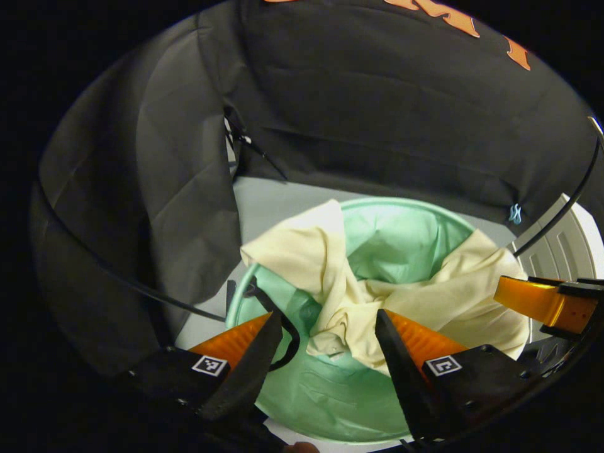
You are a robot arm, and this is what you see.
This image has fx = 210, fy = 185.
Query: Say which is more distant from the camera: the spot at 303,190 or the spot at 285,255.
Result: the spot at 303,190
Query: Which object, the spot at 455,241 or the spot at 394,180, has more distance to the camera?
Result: the spot at 394,180
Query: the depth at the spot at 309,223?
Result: 8.3 inches
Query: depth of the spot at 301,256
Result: 8.3 inches
